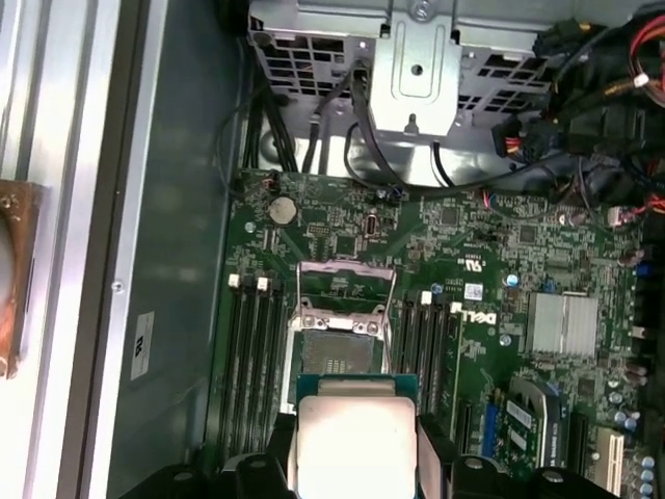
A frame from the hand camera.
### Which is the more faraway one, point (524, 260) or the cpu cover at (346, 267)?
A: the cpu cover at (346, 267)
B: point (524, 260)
B

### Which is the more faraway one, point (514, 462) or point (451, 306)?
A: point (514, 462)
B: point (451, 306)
B

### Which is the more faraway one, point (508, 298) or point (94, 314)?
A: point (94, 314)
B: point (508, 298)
B

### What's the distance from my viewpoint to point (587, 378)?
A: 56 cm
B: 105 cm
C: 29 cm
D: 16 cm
C

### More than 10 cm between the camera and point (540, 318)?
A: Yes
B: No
A

